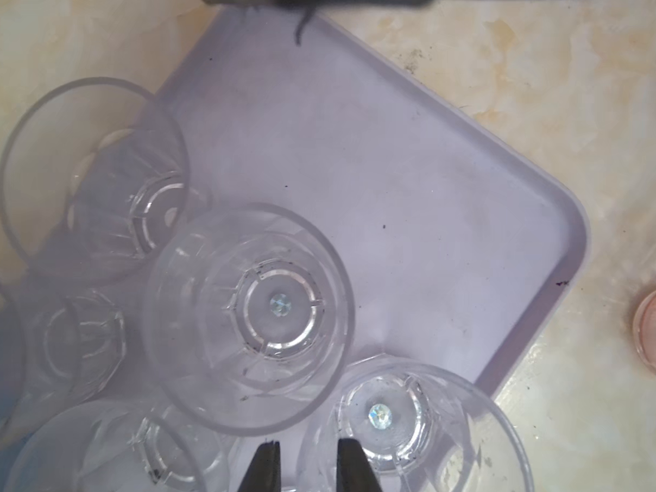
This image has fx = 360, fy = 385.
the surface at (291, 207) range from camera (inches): 9
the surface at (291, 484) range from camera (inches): 8
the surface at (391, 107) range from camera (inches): 9
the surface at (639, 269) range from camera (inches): 9
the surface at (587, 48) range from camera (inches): 10
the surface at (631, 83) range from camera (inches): 10
